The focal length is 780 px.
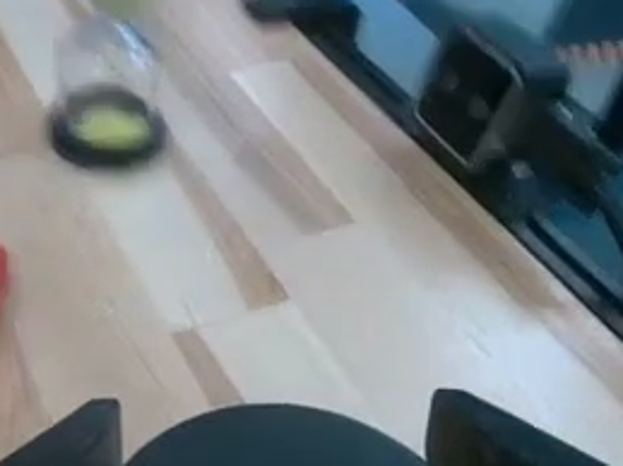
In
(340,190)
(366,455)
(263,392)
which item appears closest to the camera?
(366,455)

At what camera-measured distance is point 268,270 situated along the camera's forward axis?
10.46 inches

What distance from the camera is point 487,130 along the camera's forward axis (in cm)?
30.7

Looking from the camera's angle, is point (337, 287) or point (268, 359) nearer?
point (268, 359)

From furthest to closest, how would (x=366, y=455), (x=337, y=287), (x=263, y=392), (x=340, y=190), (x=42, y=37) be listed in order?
(x=42, y=37), (x=340, y=190), (x=337, y=287), (x=263, y=392), (x=366, y=455)

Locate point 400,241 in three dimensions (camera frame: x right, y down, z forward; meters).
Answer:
(0.031, 0.003, 0.291)

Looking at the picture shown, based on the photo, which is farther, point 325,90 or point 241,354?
point 325,90

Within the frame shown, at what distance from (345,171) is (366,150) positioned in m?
0.020

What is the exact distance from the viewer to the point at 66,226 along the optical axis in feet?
0.861

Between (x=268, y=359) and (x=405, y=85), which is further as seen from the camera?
(x=405, y=85)

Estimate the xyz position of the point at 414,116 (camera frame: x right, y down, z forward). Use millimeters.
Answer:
(42, -48, 336)

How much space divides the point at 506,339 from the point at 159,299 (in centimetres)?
11.4

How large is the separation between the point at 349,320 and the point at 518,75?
0.110 meters

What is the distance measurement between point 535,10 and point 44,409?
53.3 centimetres

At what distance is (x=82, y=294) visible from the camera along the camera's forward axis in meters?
0.241

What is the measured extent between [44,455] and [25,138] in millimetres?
238

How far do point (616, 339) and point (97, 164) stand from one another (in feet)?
0.634

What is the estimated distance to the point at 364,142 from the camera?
337mm

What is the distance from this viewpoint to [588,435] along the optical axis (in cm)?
24.0

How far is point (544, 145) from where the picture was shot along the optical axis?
0.984 feet

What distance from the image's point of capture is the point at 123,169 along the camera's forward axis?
0.956 ft

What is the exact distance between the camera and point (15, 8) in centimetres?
36.9

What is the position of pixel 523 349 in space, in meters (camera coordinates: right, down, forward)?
(0.068, 0.038, 0.262)
